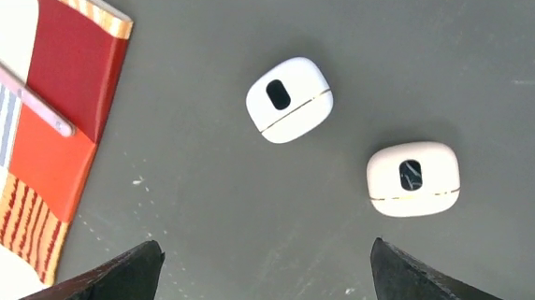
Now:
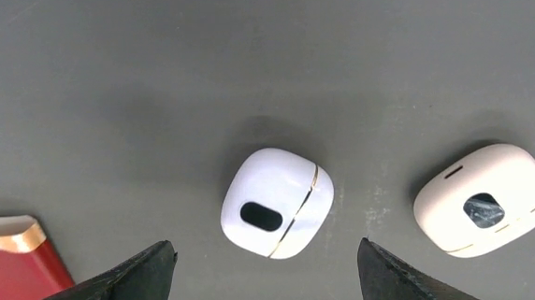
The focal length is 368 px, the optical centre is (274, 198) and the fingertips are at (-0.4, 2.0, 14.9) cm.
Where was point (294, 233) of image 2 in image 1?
[288, 121]
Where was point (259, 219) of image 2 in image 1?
[276, 94]
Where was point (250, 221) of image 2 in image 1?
[268, 93]
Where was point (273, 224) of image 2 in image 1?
[281, 104]
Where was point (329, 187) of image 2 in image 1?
[330, 105]
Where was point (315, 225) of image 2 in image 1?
[305, 125]
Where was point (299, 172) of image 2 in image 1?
[318, 81]
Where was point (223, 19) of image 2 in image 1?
out of view
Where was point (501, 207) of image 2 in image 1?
[422, 179]
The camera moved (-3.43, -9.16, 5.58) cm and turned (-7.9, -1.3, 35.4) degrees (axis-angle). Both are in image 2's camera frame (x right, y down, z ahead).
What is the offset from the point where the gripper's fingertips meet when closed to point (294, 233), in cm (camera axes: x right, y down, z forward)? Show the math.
Same point in image 1: (288, 121)
Lens distortion: small
With the camera's turn undone = (288, 121) rotated by (7.9, 1.3, -35.4) degrees = (232, 73)
Parallax in y = 73 - 233 = -160 px
Pixels from centre = 73 - 198 = -125 px
Depth = (focal length * move down - pixels from centre * move ahead) / parallax = (368 * (-9.16) - (-125) * 5.58) / (-160) = (-3370.88 - (-697.5)) / (-160) = -2673.38 / (-160) = 16.7 cm
Right of the camera = (x - centre x) * depth / focal length = (294 - 274) * 16.7 / 368 = 0.9 cm
Down from the camera = (y - centre y) * depth / focal length = (233 - 198) * 16.7 / 368 = 1.6 cm
From the fingertips = (right, down, depth) - fingertips = (0.9, 1.6, 16.7) - (-0.4, 2.0, 14.9) = (1.3, -0.4, 1.8) cm
If I closed now, would that point be between the fingertips? maybe
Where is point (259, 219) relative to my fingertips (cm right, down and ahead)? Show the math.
Same point in image 1: (276, 94)
Lens distortion: small
With the camera's turn undone = (276, 94) rotated by (7.9, 1.3, -35.4) degrees = (205, 57)
Parallax in y = 57 - 219 = -162 px
Pixels from centre = 57 - 198 = -141 px
Depth = (focal length * move down - pixels from centre * move ahead) / parallax = (368 * (-9.16) - (-141) * 5.58) / (-162) = (-3370.88 - (-786.78)) / (-162) = -2584.1 / (-162) = 16.0 cm
Right of the camera = (x - centre x) * depth / focal length = (259 - 274) * 16.0 / 368 = -0.7 cm
Down from the camera = (y - centre y) * depth / focal length = (219 - 198) * 16.0 / 368 = 0.9 cm
From the fingertips = (right, down, depth) - fingertips = (-0.7, 0.9, 16.0) - (-0.4, 2.0, 14.9) = (-0.3, -1.1, 1.1) cm
If I closed now, would that point be between the fingertips? maybe
